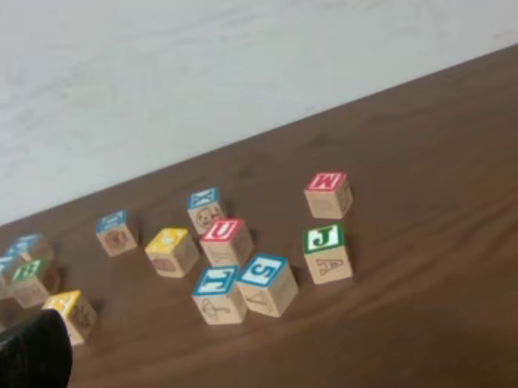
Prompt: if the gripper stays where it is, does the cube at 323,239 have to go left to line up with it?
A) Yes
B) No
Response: A

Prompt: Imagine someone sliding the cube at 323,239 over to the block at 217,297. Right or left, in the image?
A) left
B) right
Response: A

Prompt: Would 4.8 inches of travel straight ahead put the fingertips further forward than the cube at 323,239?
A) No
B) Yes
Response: A

